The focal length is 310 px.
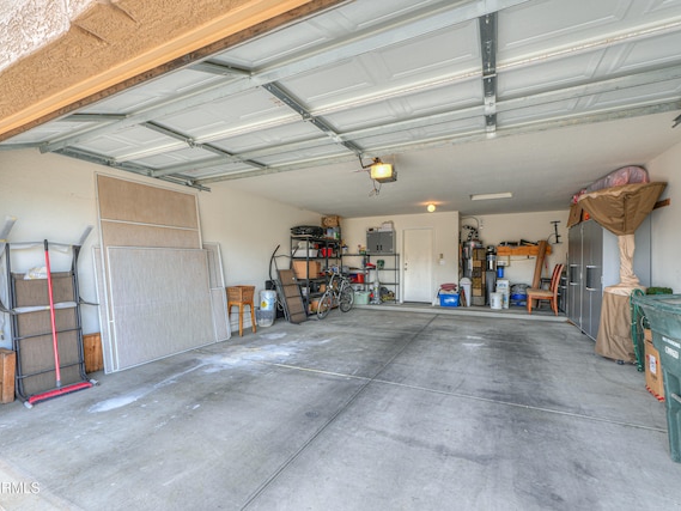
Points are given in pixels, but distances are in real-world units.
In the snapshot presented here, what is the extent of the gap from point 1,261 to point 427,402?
424 centimetres

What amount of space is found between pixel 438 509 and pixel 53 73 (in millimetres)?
2552

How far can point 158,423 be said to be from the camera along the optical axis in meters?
2.44

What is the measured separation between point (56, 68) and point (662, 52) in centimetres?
310

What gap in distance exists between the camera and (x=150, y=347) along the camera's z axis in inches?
153

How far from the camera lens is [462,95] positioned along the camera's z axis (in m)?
2.34

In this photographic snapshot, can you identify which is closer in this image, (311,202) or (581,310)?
(581,310)

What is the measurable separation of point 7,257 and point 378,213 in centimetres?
708

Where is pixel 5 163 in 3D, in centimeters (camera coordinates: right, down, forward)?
(-333, -92, 304)

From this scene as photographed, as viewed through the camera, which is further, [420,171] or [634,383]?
[420,171]

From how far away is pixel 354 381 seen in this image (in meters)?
3.23

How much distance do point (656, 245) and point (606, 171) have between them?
1.21m

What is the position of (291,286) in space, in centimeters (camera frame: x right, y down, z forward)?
(-106, 67, 664)

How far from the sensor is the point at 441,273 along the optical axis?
840cm

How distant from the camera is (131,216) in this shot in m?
4.00

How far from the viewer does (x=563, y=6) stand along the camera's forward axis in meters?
1.54

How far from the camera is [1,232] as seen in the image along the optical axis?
2.91 metres

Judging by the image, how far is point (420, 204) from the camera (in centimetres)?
705

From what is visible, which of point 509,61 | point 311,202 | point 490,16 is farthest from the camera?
point 311,202

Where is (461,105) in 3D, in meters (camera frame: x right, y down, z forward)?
(0.97, -1.20, 2.50)

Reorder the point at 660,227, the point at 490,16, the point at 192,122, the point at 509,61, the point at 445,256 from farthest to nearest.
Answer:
the point at 445,256
the point at 660,227
the point at 192,122
the point at 509,61
the point at 490,16

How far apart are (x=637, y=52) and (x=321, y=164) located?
9.23 feet

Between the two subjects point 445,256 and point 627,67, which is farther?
point 445,256
